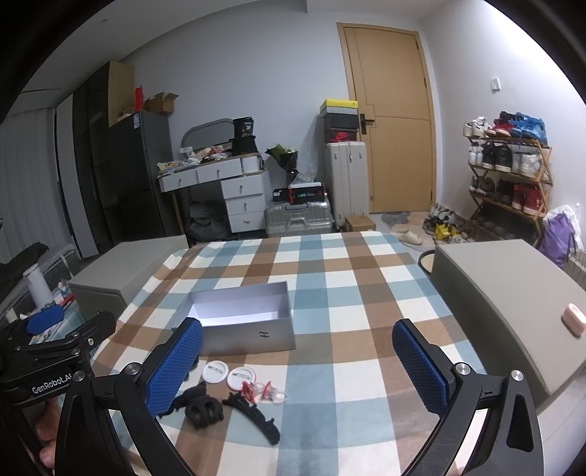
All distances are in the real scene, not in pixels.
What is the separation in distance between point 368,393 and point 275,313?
21.8 cm

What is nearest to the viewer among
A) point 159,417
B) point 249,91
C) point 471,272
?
point 159,417

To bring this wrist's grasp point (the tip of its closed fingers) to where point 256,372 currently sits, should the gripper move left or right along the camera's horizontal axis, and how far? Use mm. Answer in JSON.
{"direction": "left", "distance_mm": 61}

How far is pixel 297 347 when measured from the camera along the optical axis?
32.0cm

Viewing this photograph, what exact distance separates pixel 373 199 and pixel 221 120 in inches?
67.37

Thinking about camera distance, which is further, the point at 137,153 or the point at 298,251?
the point at 137,153

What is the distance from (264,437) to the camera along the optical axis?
0.628 ft

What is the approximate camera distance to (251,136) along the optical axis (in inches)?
63.15

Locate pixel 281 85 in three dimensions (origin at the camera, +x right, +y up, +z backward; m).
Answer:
(-0.161, 1.595, -1.688)

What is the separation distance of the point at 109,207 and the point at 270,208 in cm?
188.5

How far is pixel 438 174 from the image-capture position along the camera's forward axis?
1.988m

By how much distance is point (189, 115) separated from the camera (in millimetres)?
1801

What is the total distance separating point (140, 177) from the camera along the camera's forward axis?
1.614m

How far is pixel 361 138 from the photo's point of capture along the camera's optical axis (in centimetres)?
191.8

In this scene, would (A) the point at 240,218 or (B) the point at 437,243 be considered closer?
(B) the point at 437,243

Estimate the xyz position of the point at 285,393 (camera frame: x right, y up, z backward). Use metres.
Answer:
(-0.017, -0.177, -0.249)

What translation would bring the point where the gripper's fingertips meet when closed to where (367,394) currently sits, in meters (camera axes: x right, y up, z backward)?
(0.084, -0.136, -0.101)

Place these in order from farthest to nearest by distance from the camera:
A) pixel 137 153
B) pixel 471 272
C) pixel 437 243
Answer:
pixel 137 153 > pixel 437 243 > pixel 471 272

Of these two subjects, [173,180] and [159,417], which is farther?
[173,180]

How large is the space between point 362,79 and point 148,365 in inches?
95.97

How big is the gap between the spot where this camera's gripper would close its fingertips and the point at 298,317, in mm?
263

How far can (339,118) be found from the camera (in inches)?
59.45

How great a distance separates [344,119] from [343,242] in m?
1.360

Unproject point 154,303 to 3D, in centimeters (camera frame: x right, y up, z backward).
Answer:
(-34.2, -11.7, -44.7)

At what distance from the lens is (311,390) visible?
9.81 inches

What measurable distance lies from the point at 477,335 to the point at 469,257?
0.190 m

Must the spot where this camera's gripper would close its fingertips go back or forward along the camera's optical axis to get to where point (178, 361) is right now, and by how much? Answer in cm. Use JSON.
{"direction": "back", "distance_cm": 5.2}
